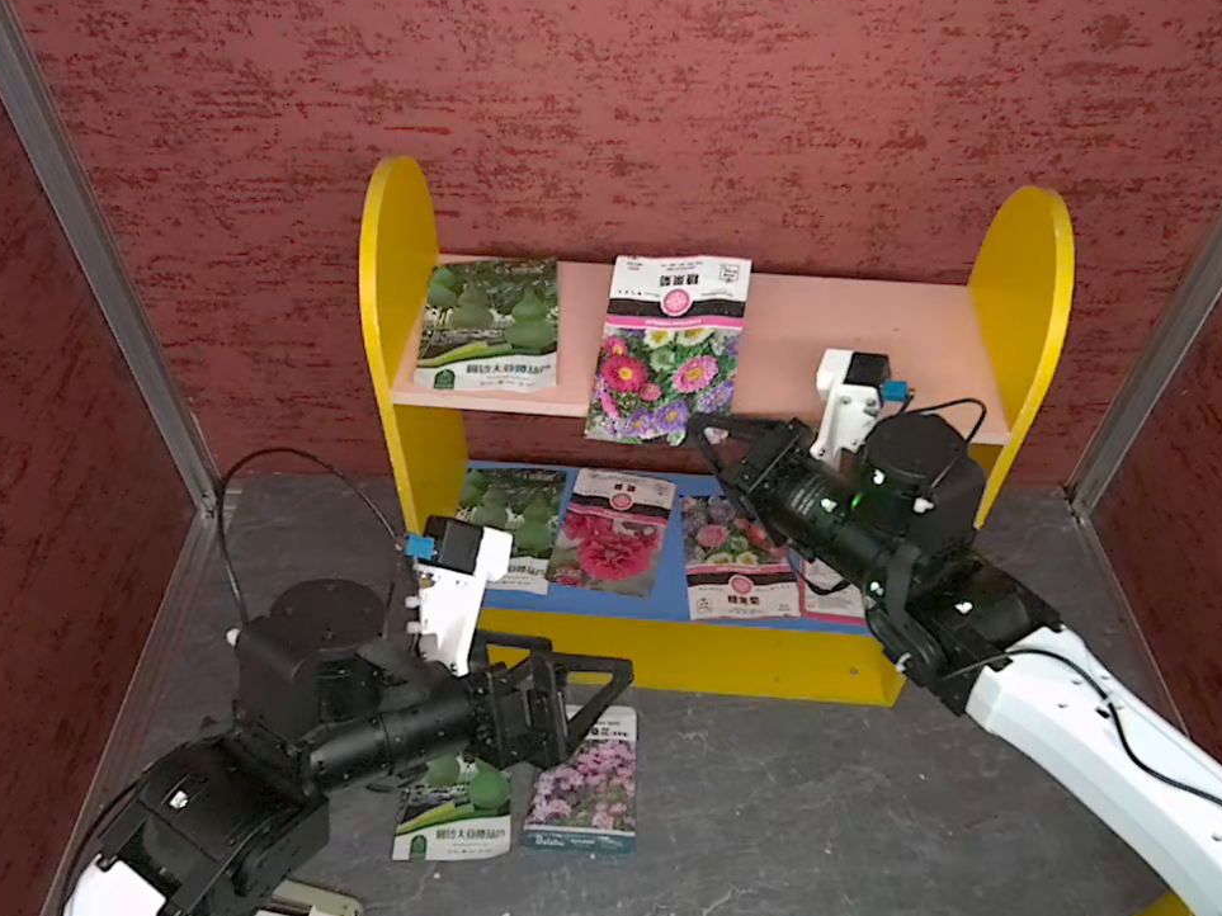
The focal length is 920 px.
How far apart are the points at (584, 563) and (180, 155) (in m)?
0.576
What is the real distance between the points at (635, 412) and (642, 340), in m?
0.066
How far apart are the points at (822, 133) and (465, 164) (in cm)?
35.5
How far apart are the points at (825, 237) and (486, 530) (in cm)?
62.7
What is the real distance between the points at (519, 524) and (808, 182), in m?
0.461
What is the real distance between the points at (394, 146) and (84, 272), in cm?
37.1
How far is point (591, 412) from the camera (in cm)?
72.3
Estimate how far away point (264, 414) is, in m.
1.185
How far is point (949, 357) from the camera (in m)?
0.775
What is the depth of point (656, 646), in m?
0.943
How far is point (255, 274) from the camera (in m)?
1.022
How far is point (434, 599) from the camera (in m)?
0.547
